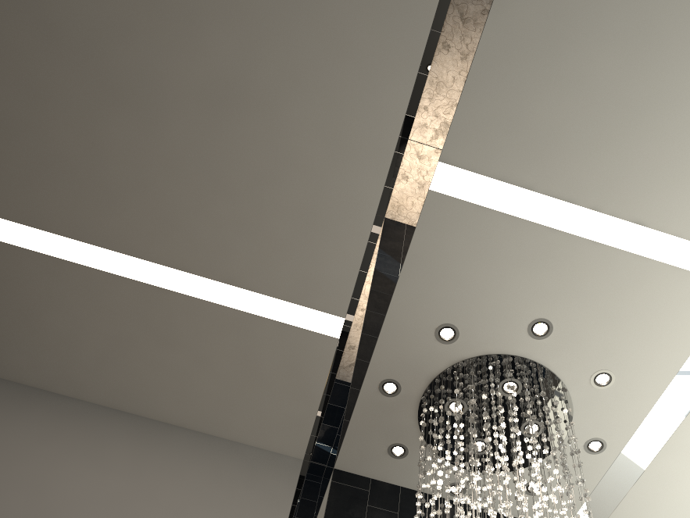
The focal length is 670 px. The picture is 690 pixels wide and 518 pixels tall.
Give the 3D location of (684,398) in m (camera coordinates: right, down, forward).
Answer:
(2.75, 1.10, 5.27)

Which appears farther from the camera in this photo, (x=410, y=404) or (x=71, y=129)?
(x=410, y=404)

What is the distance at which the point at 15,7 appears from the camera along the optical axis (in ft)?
15.4

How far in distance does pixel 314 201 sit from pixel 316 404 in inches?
71.8

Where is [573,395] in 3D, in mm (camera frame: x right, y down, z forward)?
(1885, 1102, 5395)

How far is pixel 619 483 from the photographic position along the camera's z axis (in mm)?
5739

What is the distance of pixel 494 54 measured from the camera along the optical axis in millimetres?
4416

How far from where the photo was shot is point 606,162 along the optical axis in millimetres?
4586

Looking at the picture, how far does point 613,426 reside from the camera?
5477 millimetres

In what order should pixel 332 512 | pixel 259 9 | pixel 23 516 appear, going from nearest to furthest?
pixel 259 9, pixel 23 516, pixel 332 512

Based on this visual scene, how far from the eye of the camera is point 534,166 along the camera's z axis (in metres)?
4.66

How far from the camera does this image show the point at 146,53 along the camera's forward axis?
15.4 feet

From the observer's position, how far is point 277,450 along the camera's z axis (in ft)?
19.9

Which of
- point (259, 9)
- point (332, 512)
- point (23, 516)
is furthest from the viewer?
point (332, 512)

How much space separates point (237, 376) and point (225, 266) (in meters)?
1.05

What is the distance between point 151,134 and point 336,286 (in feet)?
5.37

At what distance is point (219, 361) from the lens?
5.70m

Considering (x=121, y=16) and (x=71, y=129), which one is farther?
(x=71, y=129)

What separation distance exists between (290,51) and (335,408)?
2802 mm

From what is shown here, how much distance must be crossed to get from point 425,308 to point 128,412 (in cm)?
293

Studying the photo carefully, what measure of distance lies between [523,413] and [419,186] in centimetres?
215

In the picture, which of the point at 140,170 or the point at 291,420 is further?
the point at 291,420

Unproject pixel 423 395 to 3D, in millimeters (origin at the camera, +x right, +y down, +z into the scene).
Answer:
(665, 1136, 5581)
